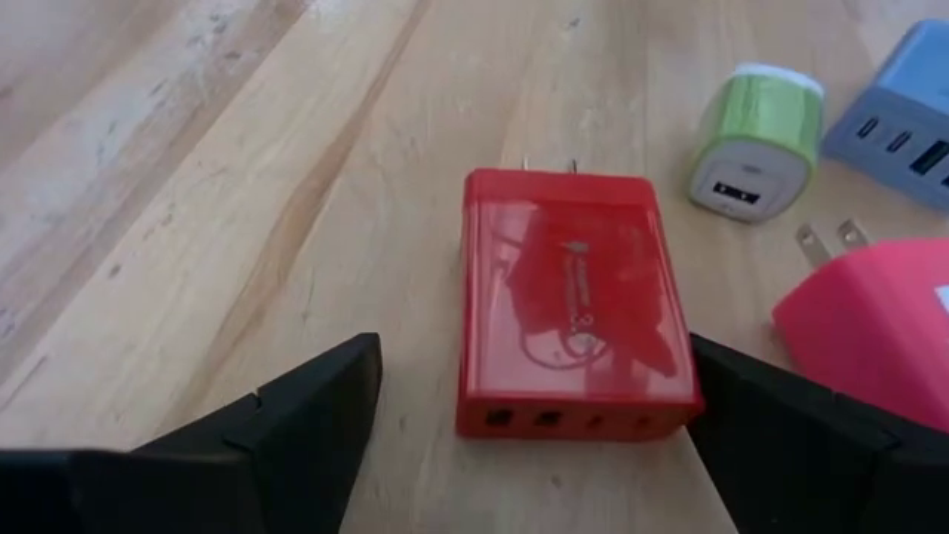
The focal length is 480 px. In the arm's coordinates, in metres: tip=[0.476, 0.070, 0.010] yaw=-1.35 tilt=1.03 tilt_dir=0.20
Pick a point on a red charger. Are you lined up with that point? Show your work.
Red charger: at (576, 303)
Spot straight below the gripper: (523, 348)
Gap right in the picture ≈ 0.007 m
Gap up in the picture ≈ -0.002 m
Picture right, in the arm's axes = (cos(yaw), sin(yaw)) = (cos(-1.35), sin(-1.35)) = (0.219, -0.976)
Picture up, in the arm's axes = (-sin(yaw), cos(yaw)) = (0.976, 0.219)
Move = gap right × picture right + gap up × picture up = 0.007 × (0.219, -0.976) + (-0.002) × (0.976, 0.219) = (0.000, -0.007) m
New position = tip + move = (0.476, 0.070) + (0.000, -0.007) = (0.476, 0.063) m
Length of the move = √(0.000² + (-0.007)²) = 0.007 m
Lined up (within 0.02 m)? 0.007 < 0.02, so yes
